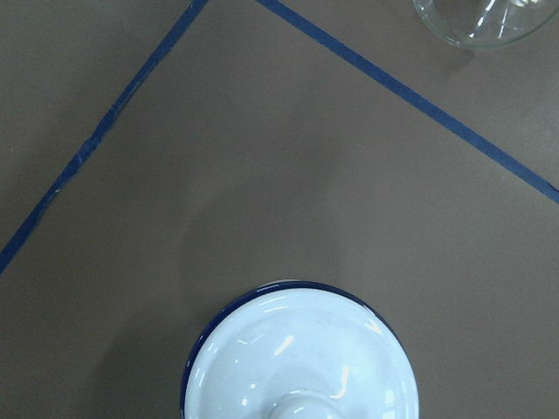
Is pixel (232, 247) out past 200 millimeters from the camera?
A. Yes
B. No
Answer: A.
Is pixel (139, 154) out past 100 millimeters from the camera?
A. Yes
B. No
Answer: A.
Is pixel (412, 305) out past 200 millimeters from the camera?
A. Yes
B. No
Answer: A.
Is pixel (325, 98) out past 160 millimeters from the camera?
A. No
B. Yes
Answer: B.
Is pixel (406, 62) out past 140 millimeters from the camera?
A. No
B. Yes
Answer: B.
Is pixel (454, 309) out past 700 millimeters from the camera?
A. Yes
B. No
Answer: B.
